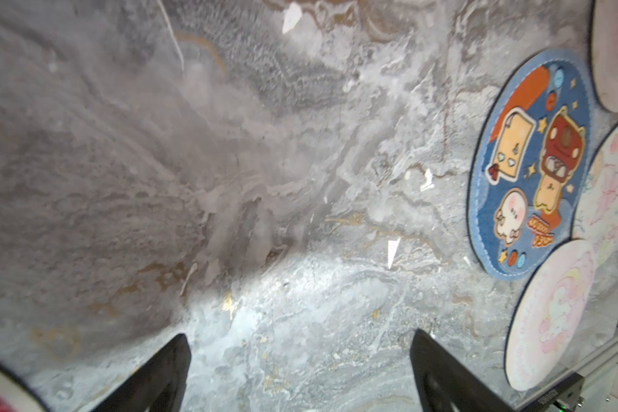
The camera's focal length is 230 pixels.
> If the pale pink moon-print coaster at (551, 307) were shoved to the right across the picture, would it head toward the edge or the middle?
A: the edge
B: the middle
A
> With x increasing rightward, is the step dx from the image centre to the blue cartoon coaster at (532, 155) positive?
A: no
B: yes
B
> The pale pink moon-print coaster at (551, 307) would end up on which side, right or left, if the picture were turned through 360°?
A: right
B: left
A
